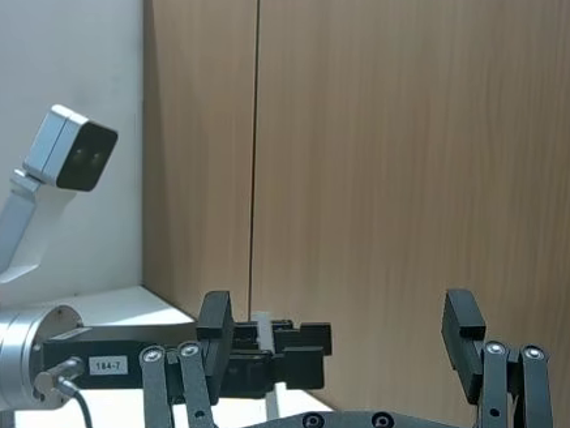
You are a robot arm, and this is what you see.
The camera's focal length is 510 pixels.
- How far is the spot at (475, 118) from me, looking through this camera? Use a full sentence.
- From where the picture was taken, the spot at (475, 118) is about 0.416 meters away.
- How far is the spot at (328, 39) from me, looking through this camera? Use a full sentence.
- From where the picture was taken, the spot at (328, 39) is about 0.536 meters away.
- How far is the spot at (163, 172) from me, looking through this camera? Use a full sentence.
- From where the picture was taken, the spot at (163, 172) is about 0.863 meters away.
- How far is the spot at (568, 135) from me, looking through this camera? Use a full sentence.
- From where the picture was taken, the spot at (568, 135) is about 0.360 meters away.
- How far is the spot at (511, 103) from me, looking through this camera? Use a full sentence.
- From where the picture was taken, the spot at (511, 103) is about 0.390 meters away.
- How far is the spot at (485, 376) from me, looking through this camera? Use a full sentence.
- From where the picture was taken, the spot at (485, 376) is about 0.140 meters away.
